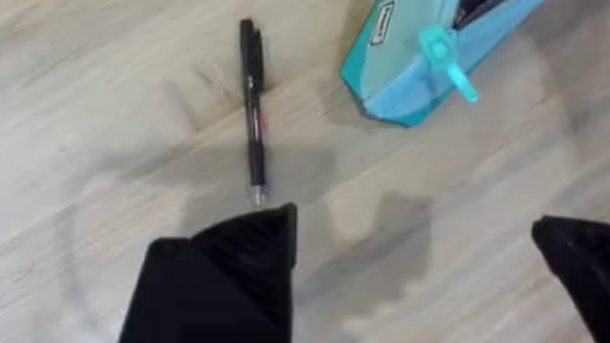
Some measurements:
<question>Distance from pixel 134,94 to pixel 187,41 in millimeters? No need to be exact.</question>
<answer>57</answer>
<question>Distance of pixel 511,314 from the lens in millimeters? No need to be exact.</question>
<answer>441</answer>
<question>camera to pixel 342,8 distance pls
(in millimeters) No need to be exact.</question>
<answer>428</answer>
